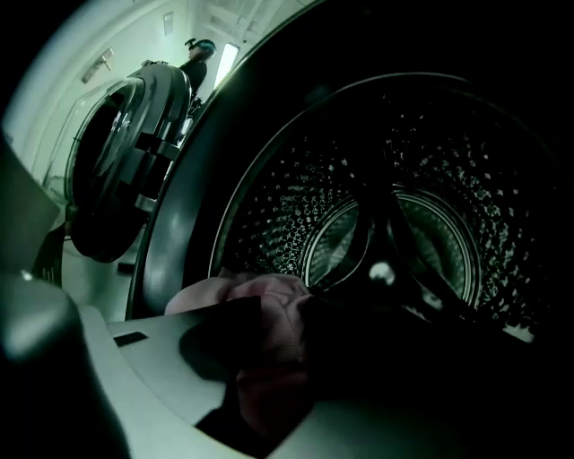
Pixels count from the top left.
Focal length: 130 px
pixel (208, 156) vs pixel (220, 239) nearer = pixel (208, 156)
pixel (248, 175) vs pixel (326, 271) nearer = pixel (248, 175)
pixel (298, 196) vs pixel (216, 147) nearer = pixel (216, 147)
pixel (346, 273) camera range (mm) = 358
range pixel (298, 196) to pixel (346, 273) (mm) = 260
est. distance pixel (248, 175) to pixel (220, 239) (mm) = 101
